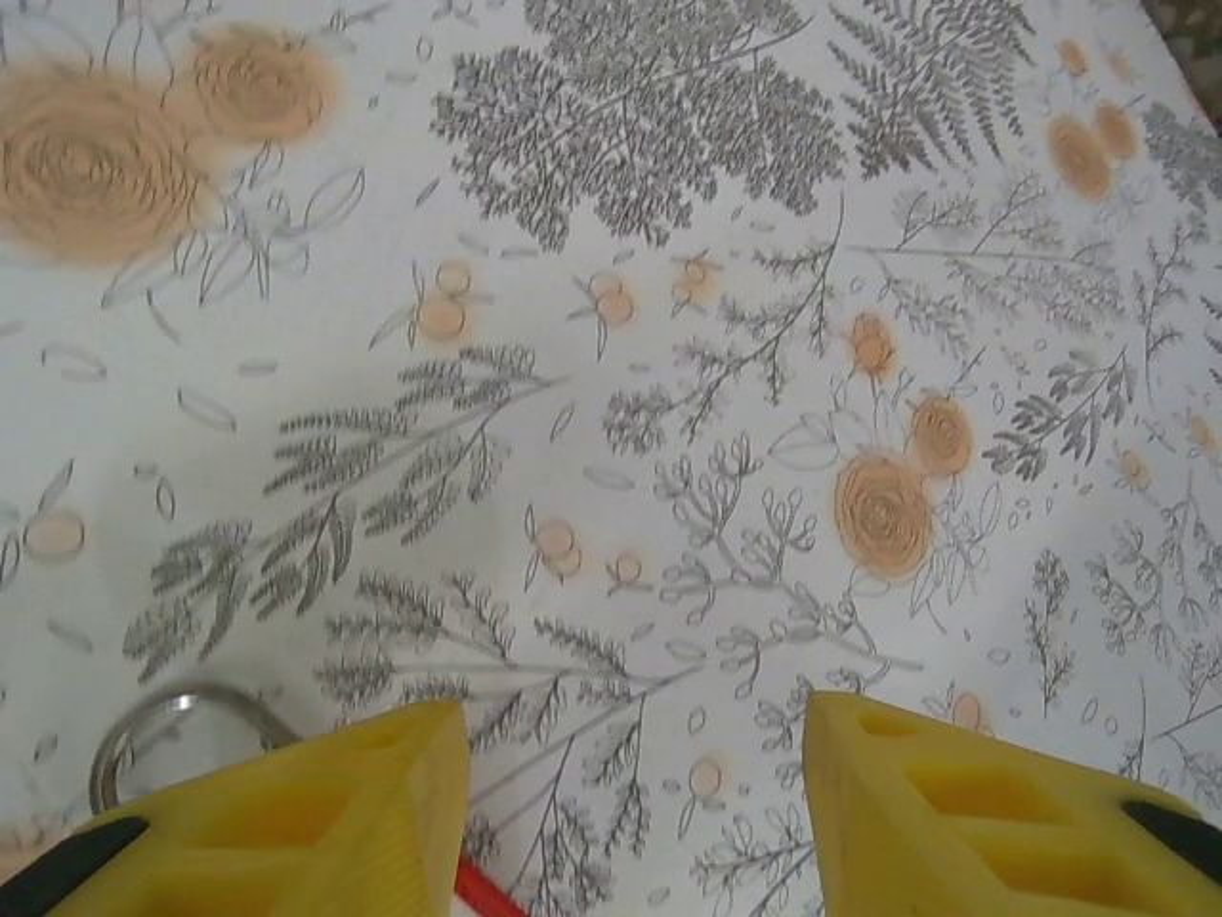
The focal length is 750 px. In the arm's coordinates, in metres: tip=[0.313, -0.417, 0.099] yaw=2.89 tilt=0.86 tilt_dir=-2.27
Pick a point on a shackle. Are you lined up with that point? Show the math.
Shackle: pixel (174, 736)
Going straight down, the gripper lands at: (469, 715)
Error right in the picture: about -0.055 m
Error up in the picture: about -0.002 m
Picture right, in the arm's axes = (cos(yaw), sin(yaw)) = (cos(2.89), sin(2.89)) = (-0.969, 0.249)
Picture up, in the arm's axes = (-sin(yaw), cos(yaw)) = (-0.249, -0.969)
Move = error right * picture right + error up * picture up = -0.055 * (-0.969, 0.249) + (-0.002) * (-0.249, -0.969) = (0.054, -0.012) m
Goal = tip + move = (0.313, -0.417) + (0.054, -0.012) = (0.367, -0.429) m
Length of the move = sqrt(0.054^2 + (-0.012)^2) = 0.055 m
Lined up (within 0.02 m)? 0.055 >= 0.02, so no
